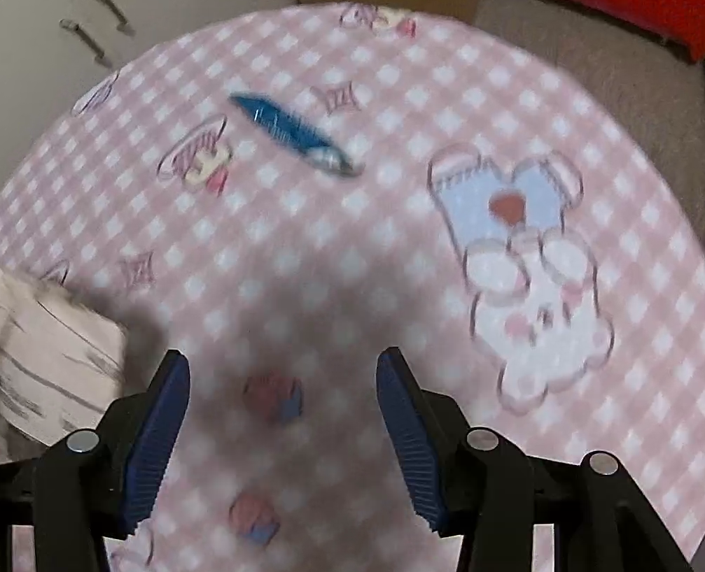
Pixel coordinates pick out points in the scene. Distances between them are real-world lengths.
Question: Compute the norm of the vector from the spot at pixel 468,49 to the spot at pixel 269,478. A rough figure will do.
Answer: 0.27 meters

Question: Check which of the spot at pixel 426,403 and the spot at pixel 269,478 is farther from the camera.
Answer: the spot at pixel 269,478

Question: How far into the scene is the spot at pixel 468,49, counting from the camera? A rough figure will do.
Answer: 0.23 meters

